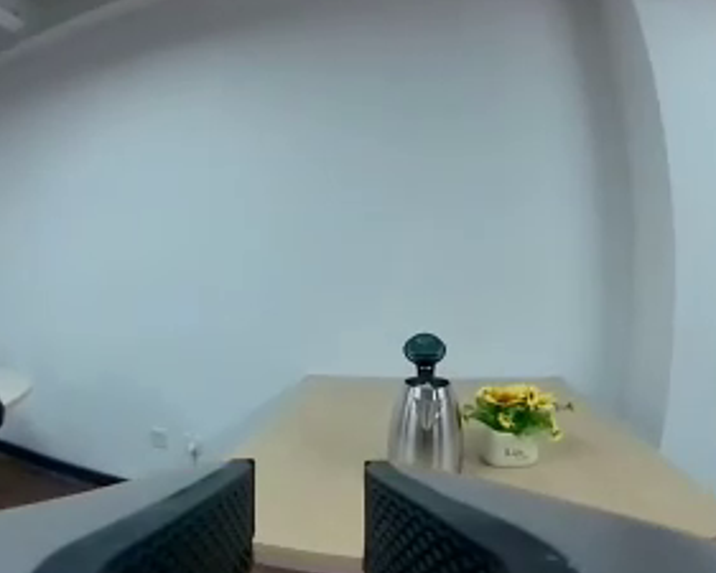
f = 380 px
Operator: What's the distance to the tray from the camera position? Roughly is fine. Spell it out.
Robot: not in view
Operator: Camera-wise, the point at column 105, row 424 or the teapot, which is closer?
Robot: the teapot
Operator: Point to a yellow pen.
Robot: not in the image
